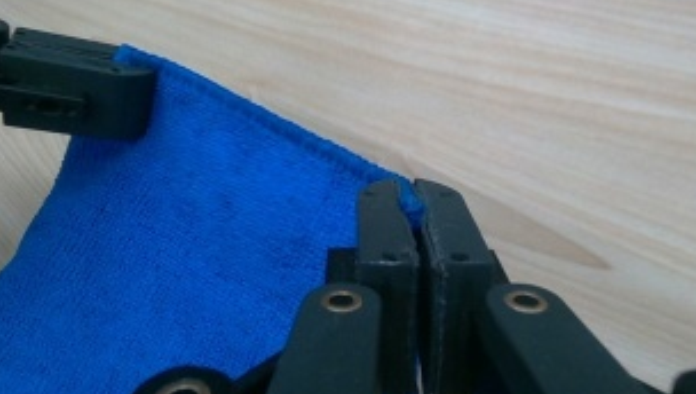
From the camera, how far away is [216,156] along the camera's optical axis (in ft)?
0.509

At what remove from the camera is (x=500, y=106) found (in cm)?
21.8

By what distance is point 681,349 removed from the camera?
0.475ft

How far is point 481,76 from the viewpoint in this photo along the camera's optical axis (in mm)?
232

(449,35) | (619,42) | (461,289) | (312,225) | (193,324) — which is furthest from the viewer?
(449,35)

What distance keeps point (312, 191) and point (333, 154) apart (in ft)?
0.039

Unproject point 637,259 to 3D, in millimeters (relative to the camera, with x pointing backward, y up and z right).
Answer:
(-164, -21, 98)

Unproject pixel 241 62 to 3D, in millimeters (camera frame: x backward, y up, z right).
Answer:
(-276, 74, -59)

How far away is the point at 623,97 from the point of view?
20.7 cm

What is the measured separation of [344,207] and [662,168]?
0.435 feet

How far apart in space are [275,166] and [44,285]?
0.306 ft

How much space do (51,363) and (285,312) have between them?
0.267 ft

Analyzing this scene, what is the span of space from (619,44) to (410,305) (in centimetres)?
20.8

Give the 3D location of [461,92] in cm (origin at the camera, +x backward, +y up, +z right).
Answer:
(-22.8, 4.8, 5.3)

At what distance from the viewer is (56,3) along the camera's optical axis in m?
0.368

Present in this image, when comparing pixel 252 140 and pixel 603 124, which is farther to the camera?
pixel 603 124

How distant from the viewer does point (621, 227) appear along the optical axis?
17.2cm

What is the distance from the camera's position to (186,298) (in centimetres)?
15.8

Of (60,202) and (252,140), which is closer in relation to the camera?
(252,140)

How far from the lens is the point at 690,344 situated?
14.5 cm

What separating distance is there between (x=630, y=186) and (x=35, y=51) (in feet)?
0.660

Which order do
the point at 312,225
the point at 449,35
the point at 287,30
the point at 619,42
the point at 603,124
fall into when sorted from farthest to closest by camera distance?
the point at 287,30
the point at 449,35
the point at 619,42
the point at 603,124
the point at 312,225

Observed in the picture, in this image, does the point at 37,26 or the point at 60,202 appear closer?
the point at 60,202
